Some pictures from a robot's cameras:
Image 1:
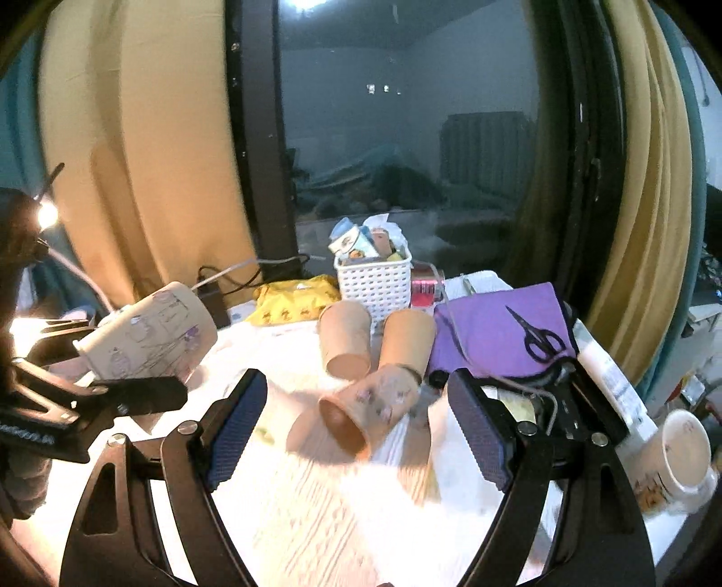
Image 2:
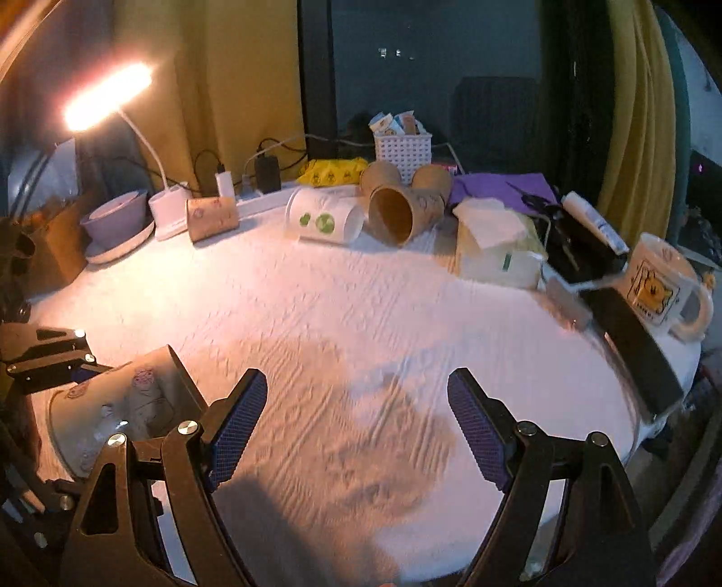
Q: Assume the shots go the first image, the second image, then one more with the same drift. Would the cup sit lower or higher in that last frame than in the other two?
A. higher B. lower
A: A
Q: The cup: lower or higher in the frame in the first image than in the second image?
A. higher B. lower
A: B
